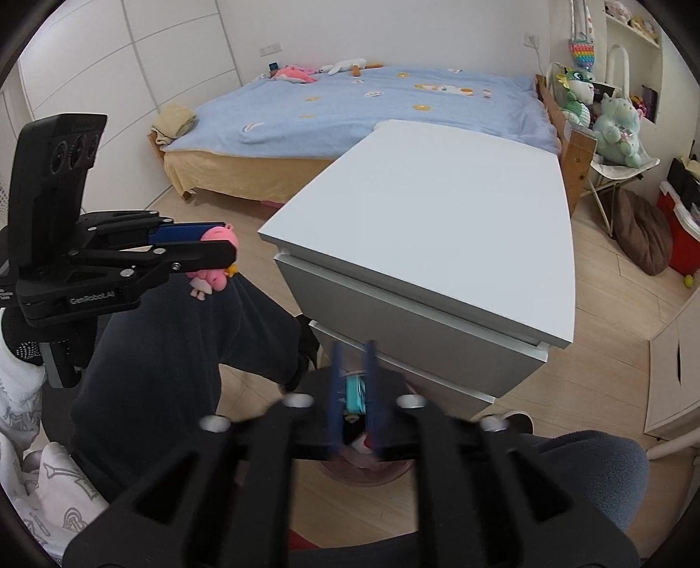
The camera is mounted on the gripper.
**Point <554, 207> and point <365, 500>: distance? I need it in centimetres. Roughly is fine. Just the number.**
67

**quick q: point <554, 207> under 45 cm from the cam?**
yes

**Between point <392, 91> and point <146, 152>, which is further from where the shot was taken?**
point <146, 152>

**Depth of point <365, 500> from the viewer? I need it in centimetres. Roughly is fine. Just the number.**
46

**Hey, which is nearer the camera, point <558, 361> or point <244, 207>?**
point <558, 361>

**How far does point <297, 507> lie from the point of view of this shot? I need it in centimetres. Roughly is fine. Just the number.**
47

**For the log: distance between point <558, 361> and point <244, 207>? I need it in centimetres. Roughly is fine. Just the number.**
145

